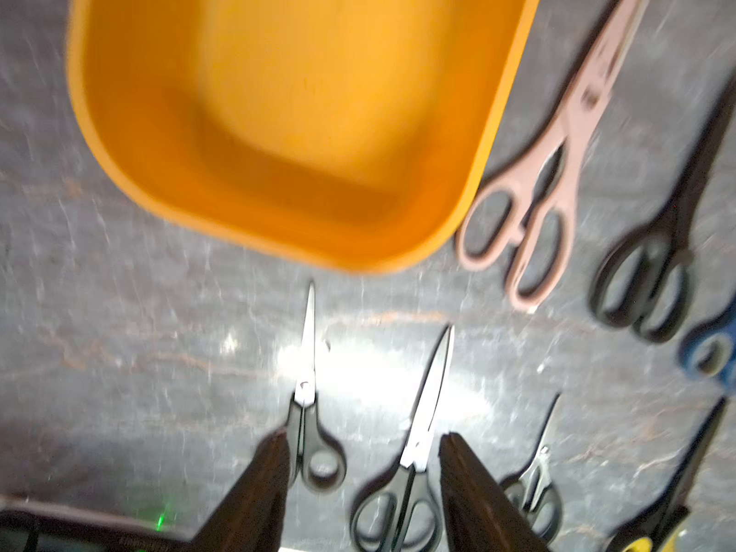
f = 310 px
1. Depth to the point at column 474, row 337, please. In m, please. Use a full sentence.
Relative to the camera, the point at column 474, row 337 sits at a depth of 0.214 metres.
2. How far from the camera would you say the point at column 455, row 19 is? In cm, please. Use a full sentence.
The point at column 455, row 19 sits 17.4 centimetres from the camera.
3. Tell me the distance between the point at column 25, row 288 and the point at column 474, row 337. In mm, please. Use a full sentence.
In the real scene, the point at column 25, row 288 and the point at column 474, row 337 are separated by 283 millimetres, point to point.
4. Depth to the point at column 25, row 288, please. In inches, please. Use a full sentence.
The distance from the camera to the point at column 25, row 288 is 7.3 inches.
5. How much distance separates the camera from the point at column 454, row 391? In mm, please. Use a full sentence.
The point at column 454, row 391 lies at roughly 219 millimetres from the camera.
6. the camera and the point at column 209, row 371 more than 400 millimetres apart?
No
